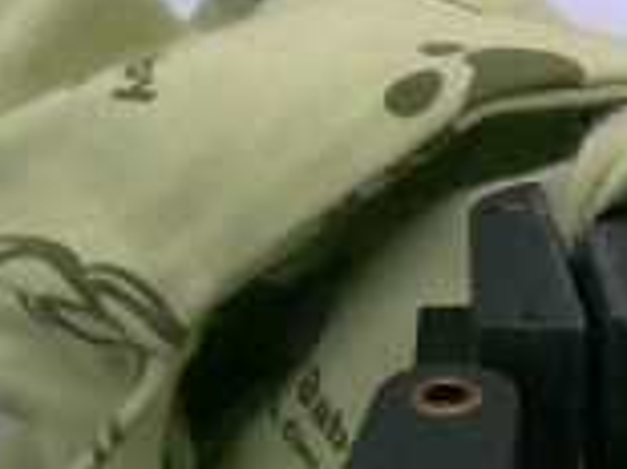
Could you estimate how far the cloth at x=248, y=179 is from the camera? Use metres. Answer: 0.126 metres.
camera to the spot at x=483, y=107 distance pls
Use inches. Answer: 4.5 inches.
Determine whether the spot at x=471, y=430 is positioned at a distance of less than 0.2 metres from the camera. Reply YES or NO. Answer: YES.
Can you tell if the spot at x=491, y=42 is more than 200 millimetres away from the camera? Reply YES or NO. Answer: NO.
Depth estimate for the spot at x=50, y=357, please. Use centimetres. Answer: 14.6 centimetres.
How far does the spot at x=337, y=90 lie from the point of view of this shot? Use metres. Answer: 0.124 metres.
